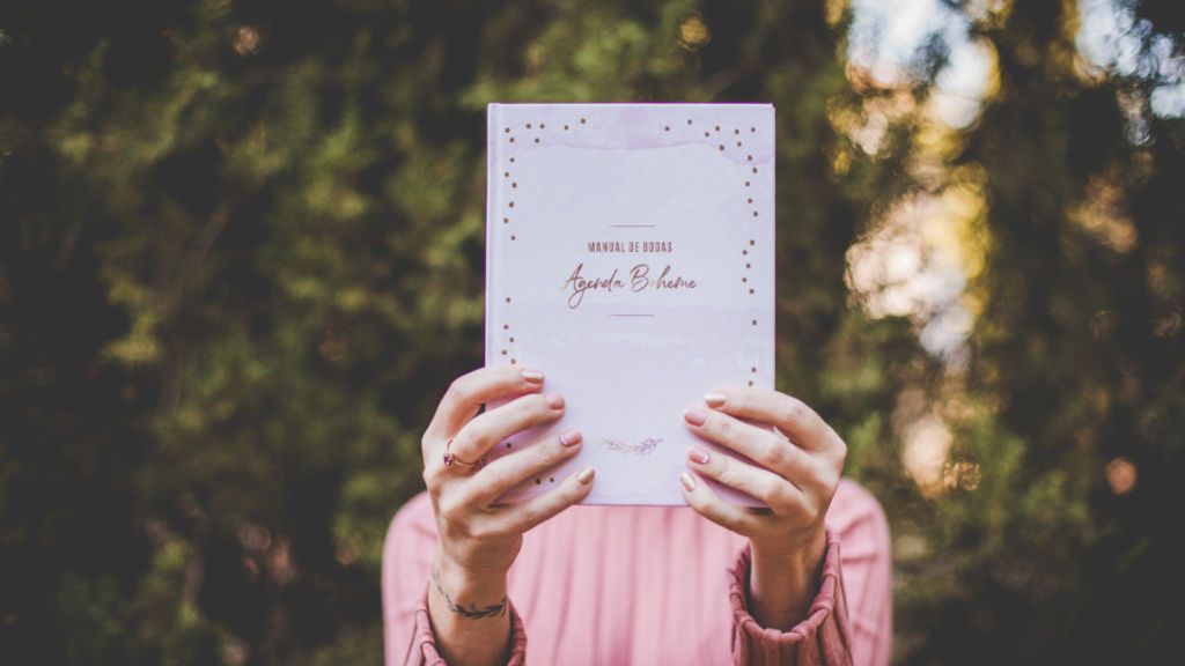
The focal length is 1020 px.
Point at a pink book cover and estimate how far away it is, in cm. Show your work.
Location: (631, 275)
Edge pixels: (627, 503), (634, 104)
Size in the image = sqrt((634 - 627)^2 + (503 - 104)^2) = 399 px
Actual size ≈ 22.2 cm
Distance = focal length * actual size / size in the image = 1020 * 22.2 / 399 = 56.8 cm
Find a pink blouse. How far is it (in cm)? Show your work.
Location: (653, 589)
Edge pixels: (383, 589), (891, 589)
Size in the image = 891 - 383 = 508 px
Actual size ≈ 36.9 cm
Distance = focal length * actual size / size in the image = 1020 * 36.9 / 508 = 74.1 cm
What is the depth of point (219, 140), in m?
0.888
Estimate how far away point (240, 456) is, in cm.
87.9
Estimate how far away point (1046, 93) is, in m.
0.864
